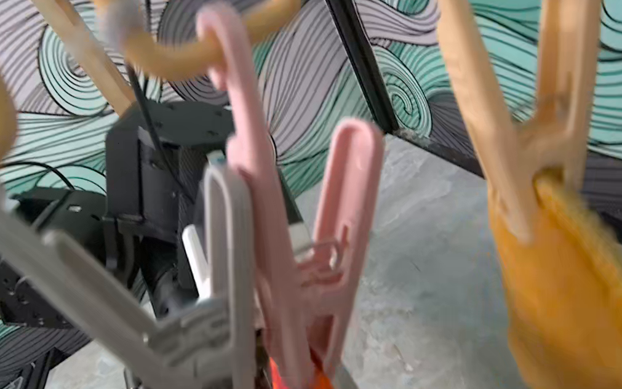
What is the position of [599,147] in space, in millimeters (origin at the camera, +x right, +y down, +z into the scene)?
(257, -38, 405)

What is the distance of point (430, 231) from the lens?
0.53 meters

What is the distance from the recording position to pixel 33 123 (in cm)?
60.7

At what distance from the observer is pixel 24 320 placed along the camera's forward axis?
0.24m

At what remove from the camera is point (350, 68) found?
751 mm

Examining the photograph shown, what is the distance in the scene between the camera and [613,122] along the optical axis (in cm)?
38.1

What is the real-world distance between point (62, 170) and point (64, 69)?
14.9 centimetres

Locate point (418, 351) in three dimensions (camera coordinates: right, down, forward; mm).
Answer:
(101, 141, 401)

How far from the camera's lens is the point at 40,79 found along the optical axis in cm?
59.4

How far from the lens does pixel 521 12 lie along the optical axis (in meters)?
0.41

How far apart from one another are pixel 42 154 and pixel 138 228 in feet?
1.68

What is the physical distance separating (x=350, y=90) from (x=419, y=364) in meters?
0.49

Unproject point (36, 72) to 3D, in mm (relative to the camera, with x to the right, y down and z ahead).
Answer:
(-410, -169, 590)

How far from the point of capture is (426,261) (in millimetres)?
487

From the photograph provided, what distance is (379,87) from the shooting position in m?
0.73
